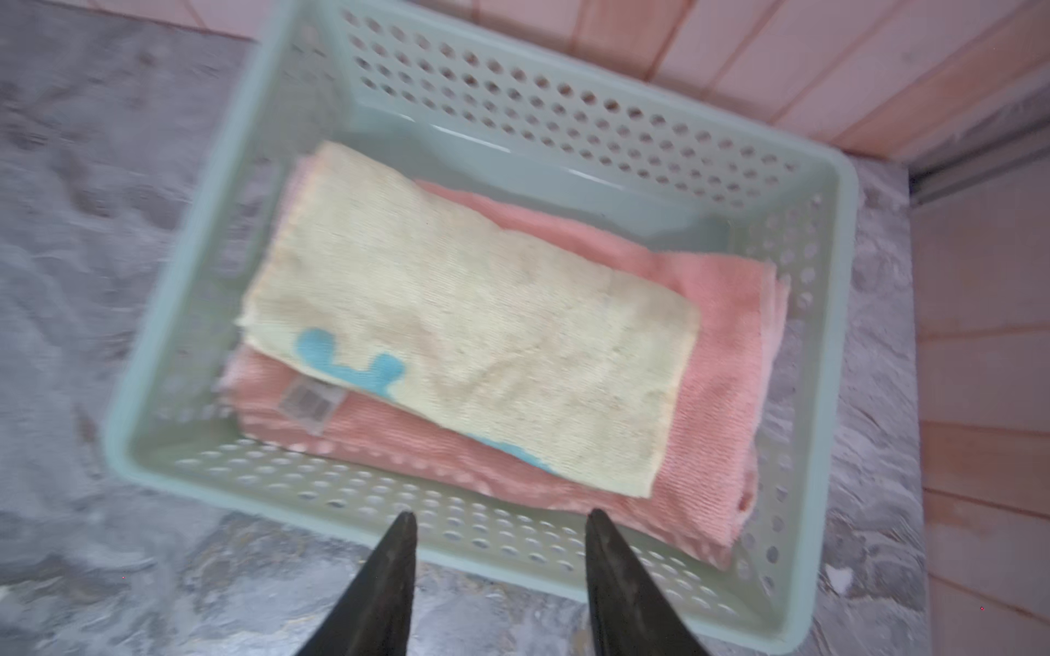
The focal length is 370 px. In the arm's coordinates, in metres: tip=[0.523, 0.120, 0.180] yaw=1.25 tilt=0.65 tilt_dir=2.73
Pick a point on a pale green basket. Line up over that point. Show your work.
Pale green basket: at (567, 113)
Going straight down, the gripper lands at: (484, 451)
Error right in the picture ≈ 0.052 m
Error up in the picture ≈ 0.195 m
Picture right, in the arm's axes = (cos(yaw), sin(yaw)) = (cos(1.25), sin(1.25)) = (0.315, 0.949)
Picture up, in the arm's axes = (-sin(yaw), cos(yaw)) = (-0.949, 0.315)
Move = error right × picture right + error up × picture up = 0.052 × (0.315, 0.949) + 0.195 × (-0.949, 0.315) = (-0.169, 0.111) m
Target = tip + move = (0.523, 0.120) + (-0.169, 0.111) = (0.354, 0.231) m
Distance to move = √((-0.169)² + 0.111²) = 0.202 m
Lined up to begin with (within 0.02 m)? 0.202 ≥ 0.02, so no
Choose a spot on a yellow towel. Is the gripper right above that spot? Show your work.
Yellow towel: at (455, 318)
Going straight down, the gripper lands at: (484, 451)
Error right in the picture ≈ -0.018 m
Error up in the picture ≈ 0.074 m
Picture right, in the arm's axes = (cos(yaw), sin(yaw)) = (cos(1.25), sin(1.25)) = (0.315, 0.949)
Picture up, in the arm's axes = (-sin(yaw), cos(yaw)) = (-0.949, 0.315)
Move = error right × picture right + error up × picture up = -0.018 × (0.315, 0.949) + 0.074 × (-0.949, 0.315) = (-0.076, 0.006) m
Target = tip + move = (0.523, 0.120) + (-0.076, 0.006) = (0.447, 0.126) m
Distance to move = √((-0.076)² + 0.006²) = 0.076 m
Lined up (within 0.02 m)? 0.076 ≥ 0.02, so no
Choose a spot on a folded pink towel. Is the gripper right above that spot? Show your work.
Folded pink towel: at (733, 318)
Going straight down, the gripper lands at: (484, 451)
Error right in the picture ≈ 0.146 m
Error up in the picture ≈ 0.072 m
Picture right, in the arm's axes = (cos(yaw), sin(yaw)) = (cos(1.25), sin(1.25)) = (0.315, 0.949)
Picture up, in the arm's axes = (-sin(yaw), cos(yaw)) = (-0.949, 0.315)
Move = error right × picture right + error up × picture up = 0.146 × (0.315, 0.949) + 0.072 × (-0.949, 0.315) = (-0.022, 0.161) m
Target = tip + move = (0.523, 0.120) + (-0.022, 0.161) = (0.501, 0.281) m
Distance to move = √((-0.022)² + 0.161²) = 0.162 m
Lined up (within 0.02 m)? 0.162 ≥ 0.02, so no
